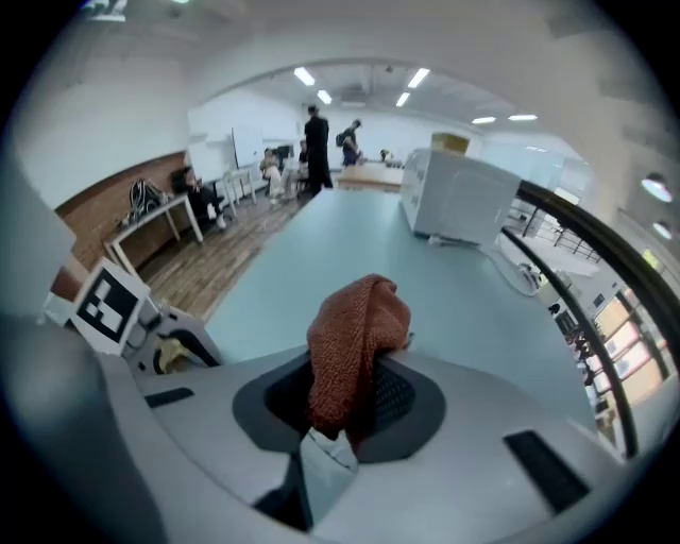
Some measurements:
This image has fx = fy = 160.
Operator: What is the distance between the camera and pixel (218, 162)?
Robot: It's roughly 2.391 m from the lens.
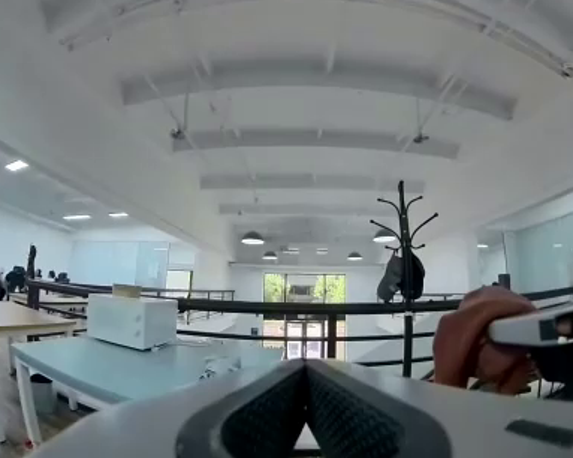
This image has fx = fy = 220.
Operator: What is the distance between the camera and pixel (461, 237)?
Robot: It's roughly 4.244 m from the lens.
